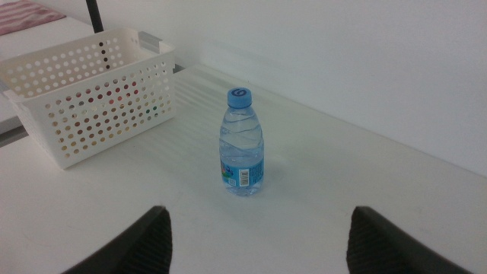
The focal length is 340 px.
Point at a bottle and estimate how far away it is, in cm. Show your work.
Location: (240, 130)
Endpoints: (219, 141), (263, 141)
Apparent size = 263 - 219 = 44 px
Actual size ≈ 6.0 cm
Distance = focal length * actual size / apparent size = 340 * 6.0 / 44 = 46.4 cm
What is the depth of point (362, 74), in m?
0.605
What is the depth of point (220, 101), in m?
0.737
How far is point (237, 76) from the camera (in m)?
0.824
